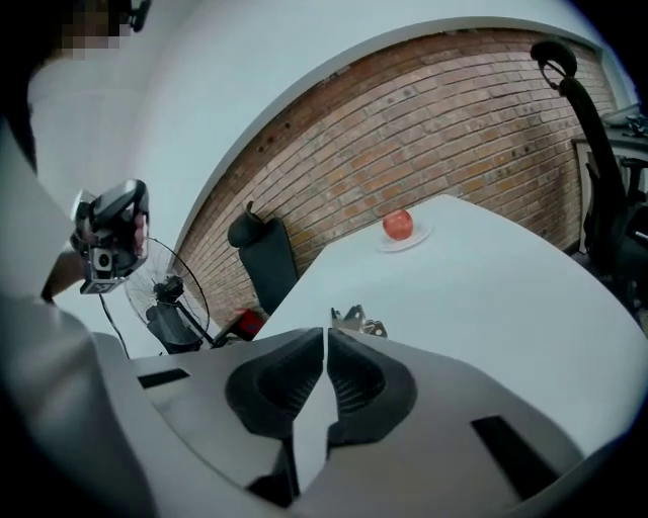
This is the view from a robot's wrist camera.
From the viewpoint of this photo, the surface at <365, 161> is 59.0 centimetres away.
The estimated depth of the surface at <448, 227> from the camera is 31.9 centimetres.
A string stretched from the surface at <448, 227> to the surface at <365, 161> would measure 45.6 centimetres.
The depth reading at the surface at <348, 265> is 44.9 centimetres.
